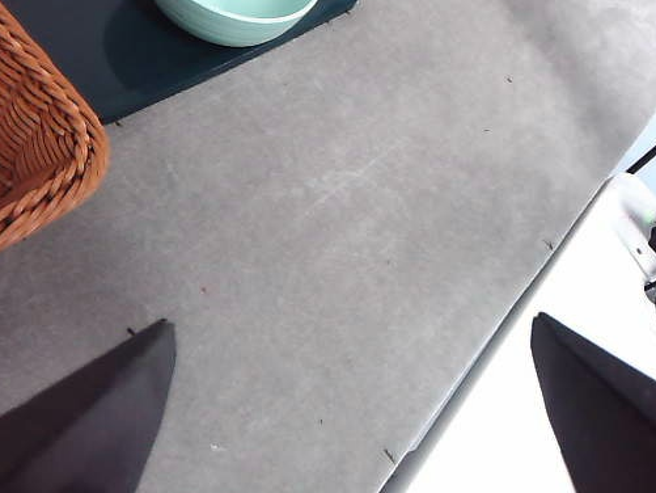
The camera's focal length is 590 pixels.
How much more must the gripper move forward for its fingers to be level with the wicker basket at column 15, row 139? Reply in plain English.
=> 17.7 centimetres ahead.
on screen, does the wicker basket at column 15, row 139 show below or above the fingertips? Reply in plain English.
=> In the image, the wicker basket at column 15, row 139 is above the fingertips.
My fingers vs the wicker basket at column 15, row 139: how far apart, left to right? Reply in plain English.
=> It comes to 16.8 centimetres left.
